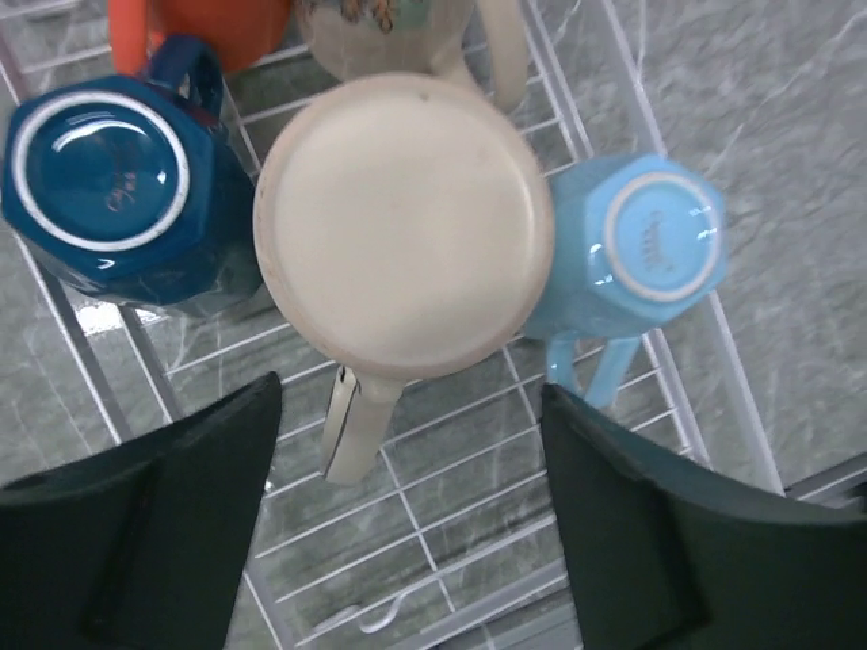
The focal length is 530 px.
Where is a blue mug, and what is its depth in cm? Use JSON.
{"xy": [128, 190], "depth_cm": 15.5}
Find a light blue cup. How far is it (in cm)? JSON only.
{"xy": [640, 247], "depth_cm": 19.0}
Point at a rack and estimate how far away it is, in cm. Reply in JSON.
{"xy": [423, 605], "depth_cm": 33.7}
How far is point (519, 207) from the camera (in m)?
0.181
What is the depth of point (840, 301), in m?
0.396
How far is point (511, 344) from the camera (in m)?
0.346
